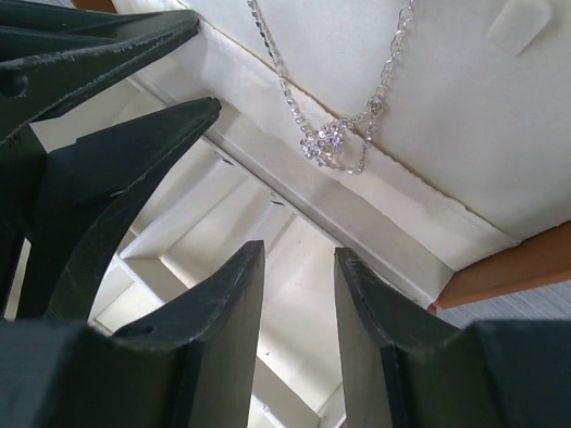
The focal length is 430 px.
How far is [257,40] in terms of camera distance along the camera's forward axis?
6.05 inches

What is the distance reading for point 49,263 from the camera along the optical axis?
14.0cm

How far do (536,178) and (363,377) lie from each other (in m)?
0.078

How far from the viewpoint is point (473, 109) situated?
0.358ft

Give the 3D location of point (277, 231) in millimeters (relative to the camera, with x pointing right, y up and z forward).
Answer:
(-4, -11, 261)

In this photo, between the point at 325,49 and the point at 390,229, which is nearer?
the point at 325,49

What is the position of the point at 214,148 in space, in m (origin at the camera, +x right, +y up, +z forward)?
(-0.035, 0.033, 0.212)

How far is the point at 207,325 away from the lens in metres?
0.080

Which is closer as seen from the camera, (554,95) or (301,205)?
(554,95)

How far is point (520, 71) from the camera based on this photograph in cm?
8.9

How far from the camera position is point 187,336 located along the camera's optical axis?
0.072 metres

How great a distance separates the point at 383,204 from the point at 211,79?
0.099m

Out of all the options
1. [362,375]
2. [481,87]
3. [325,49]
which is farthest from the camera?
[325,49]

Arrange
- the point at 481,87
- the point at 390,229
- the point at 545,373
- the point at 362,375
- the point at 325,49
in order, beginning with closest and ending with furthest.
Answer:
1. the point at 545,373
2. the point at 362,375
3. the point at 481,87
4. the point at 325,49
5. the point at 390,229

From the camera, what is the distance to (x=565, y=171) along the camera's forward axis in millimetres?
105

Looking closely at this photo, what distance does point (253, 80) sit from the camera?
6.91 inches

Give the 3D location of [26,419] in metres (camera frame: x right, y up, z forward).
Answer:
(-0.018, -0.015, 0.031)

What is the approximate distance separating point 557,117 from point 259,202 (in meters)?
0.188

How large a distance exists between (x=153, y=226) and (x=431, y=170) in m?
0.149

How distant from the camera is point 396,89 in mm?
124

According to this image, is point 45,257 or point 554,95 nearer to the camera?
point 554,95

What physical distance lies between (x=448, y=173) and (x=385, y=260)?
6.5cm

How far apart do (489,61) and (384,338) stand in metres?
0.067
